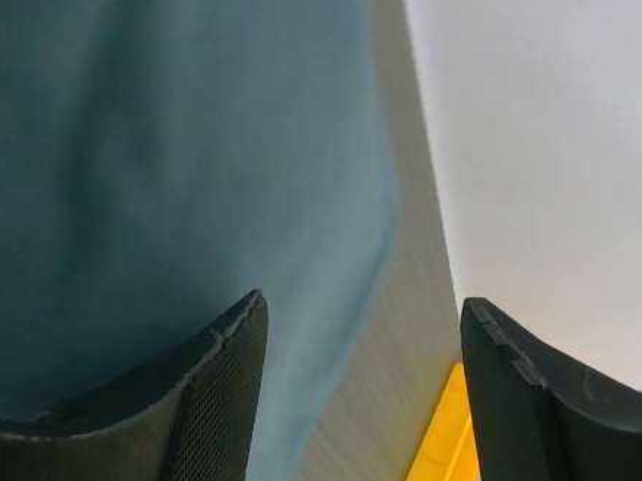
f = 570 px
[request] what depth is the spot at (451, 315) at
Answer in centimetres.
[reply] 89.9 centimetres.
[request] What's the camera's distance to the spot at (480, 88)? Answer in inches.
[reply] Estimated at 22.5 inches.
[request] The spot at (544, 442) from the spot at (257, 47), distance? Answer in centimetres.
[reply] I get 14.1 centimetres.
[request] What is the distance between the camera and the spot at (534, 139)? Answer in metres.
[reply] About 0.587 metres from the camera.
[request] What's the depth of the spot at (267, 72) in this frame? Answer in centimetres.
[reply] 18.1 centimetres from the camera.
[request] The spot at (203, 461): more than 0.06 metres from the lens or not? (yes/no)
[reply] Yes.
